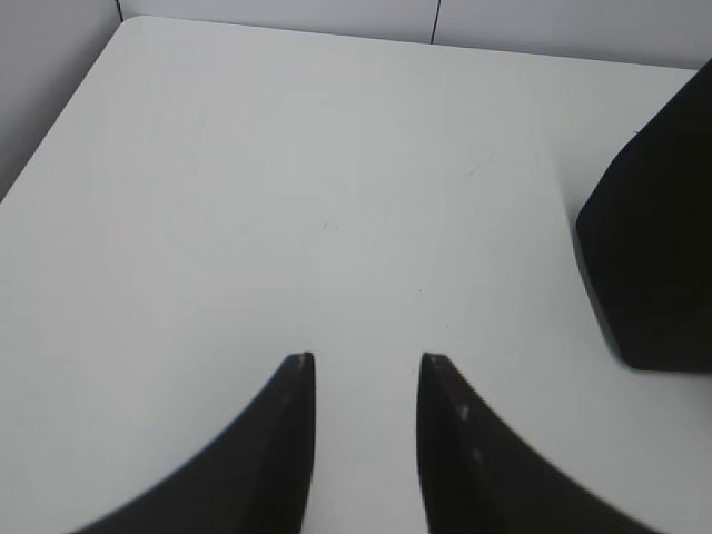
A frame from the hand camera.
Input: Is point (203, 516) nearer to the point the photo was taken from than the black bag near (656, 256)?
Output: yes
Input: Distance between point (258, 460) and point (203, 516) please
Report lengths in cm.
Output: ~1.4 centimeters
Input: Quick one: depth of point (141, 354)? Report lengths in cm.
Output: ~34.6 centimeters
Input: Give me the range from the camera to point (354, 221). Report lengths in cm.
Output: ~44.7 centimeters
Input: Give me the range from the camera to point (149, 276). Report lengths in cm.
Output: ~38.8 centimeters
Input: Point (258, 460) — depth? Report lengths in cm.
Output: ~7.7 centimeters
